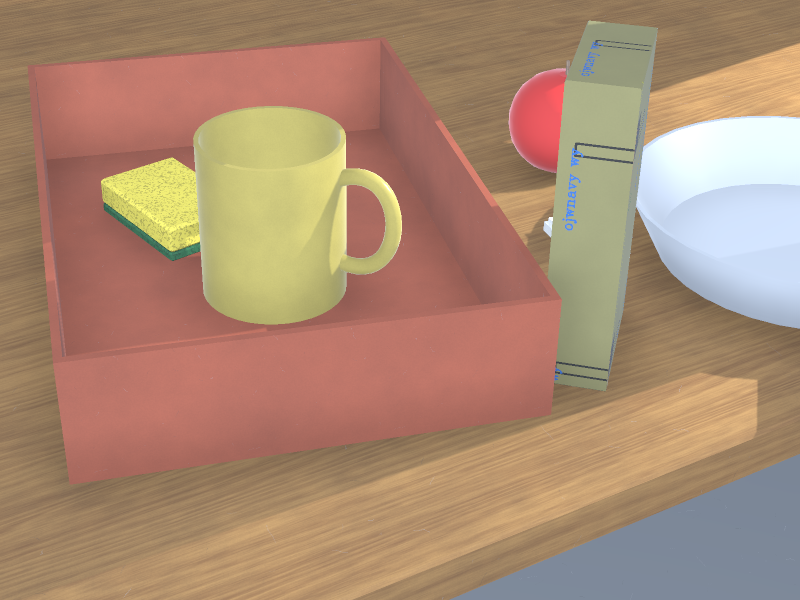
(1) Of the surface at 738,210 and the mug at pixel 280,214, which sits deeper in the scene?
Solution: surface at 738,210
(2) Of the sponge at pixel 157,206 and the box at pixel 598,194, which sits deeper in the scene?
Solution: sponge
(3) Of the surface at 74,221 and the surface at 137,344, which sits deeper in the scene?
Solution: surface at 74,221
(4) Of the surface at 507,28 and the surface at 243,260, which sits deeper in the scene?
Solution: surface at 507,28
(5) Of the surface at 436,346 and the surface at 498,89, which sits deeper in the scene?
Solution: surface at 498,89
